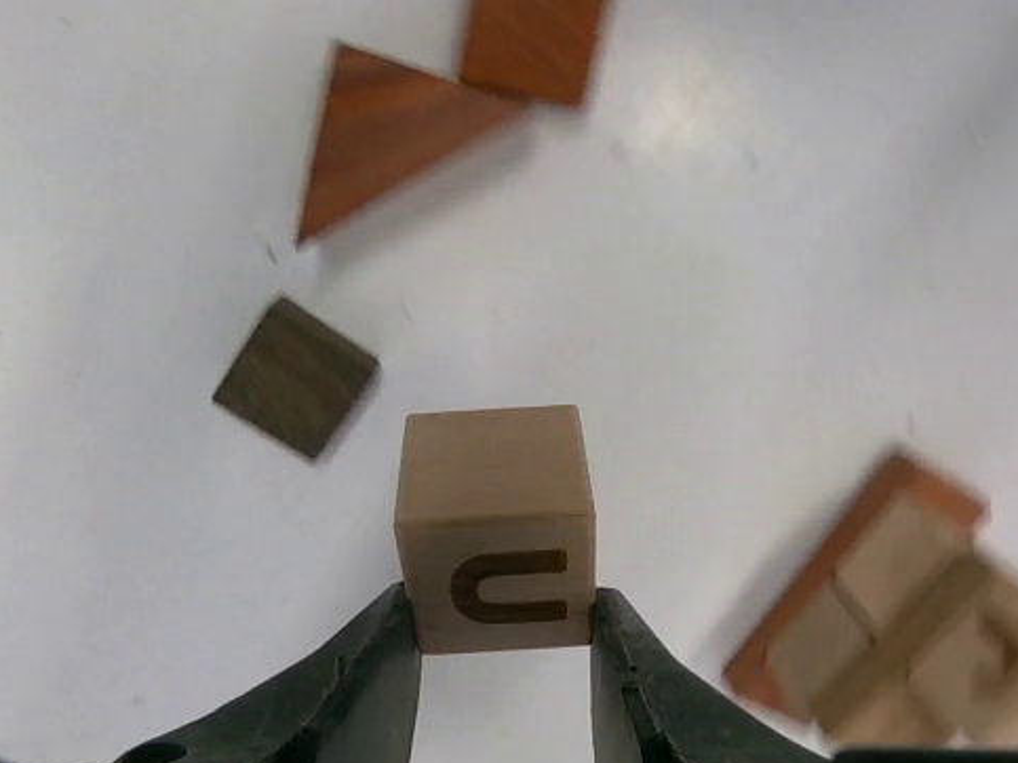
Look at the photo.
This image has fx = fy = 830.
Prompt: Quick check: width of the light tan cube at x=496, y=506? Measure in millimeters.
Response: The real-world width of the light tan cube at x=496, y=506 is close to 31 mm.

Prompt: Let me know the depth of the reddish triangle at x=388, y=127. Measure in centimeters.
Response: The estimated depth of the reddish triangle at x=388, y=127 from the camera is 16.9 cm.

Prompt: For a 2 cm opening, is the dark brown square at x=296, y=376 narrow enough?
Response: No.

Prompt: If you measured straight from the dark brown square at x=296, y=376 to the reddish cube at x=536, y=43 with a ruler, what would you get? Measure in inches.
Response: A string stretched from the dark brown square at x=296, y=376 to the reddish cube at x=536, y=43 would measure 3.7 in.

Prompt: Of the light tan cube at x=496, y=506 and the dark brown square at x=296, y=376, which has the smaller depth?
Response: Weighing the light tan cube at x=496, y=506 against the dark brown square at x=296, y=376 for camera distance, the nearer is the light tan cube.

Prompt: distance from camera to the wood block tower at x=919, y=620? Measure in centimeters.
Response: From where the picture was taken, the wood block tower at x=919, y=620 is about 19.6 cm away.

